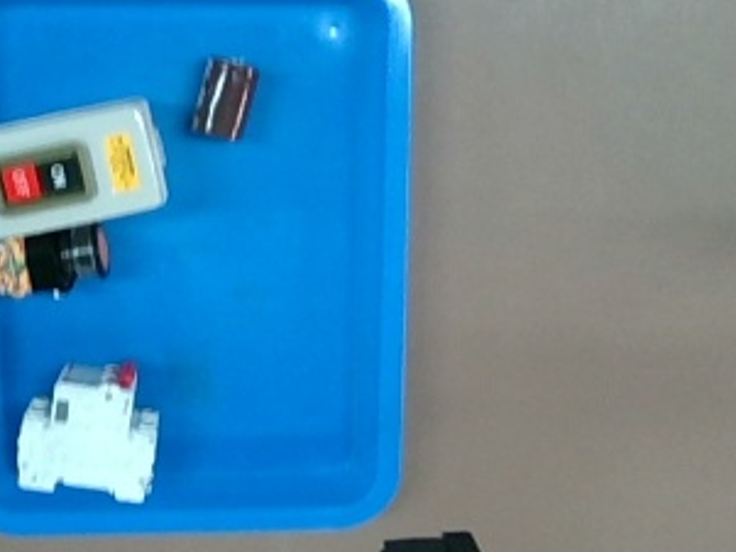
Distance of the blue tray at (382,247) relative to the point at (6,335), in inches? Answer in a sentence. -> Between the point at (6,335) and the blue tray at (382,247), the distance is 9.0 inches.
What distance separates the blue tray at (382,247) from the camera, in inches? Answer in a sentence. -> The distance from the camera to the blue tray at (382,247) is 21.5 inches.
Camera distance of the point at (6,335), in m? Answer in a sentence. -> The depth of the point at (6,335) is 0.544 metres.
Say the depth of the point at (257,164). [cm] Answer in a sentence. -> The distance from the camera to the point at (257,164) is 54.8 centimetres.
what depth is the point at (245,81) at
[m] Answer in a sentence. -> The depth of the point at (245,81) is 0.514 metres.
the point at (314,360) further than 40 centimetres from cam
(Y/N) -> Y
